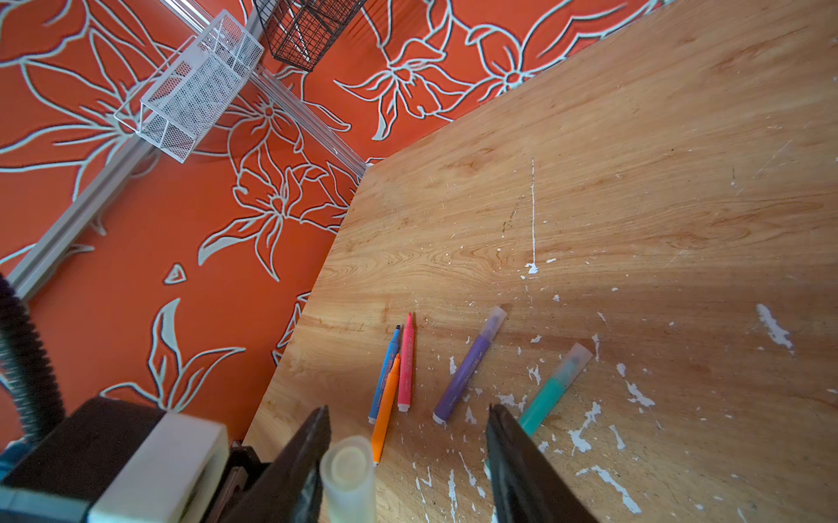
Q: Measured directly from the gripper's fingertips, is the green pen at (x=551, y=393) more than 8 cm away? Return a boolean.
A: True
Q: Relative to the purple pen at (x=496, y=318), is the pen cap at (x=347, y=473) on the left or the right in the image?
A: left
Q: Judging by the picture, is the blue pen at (x=394, y=342) right of the gripper or left of it?
A: left
Q: Which is it for the green pen at (x=551, y=393) to reach the blue pen at (x=394, y=342): farther from the camera, or closer to it?
A: farther
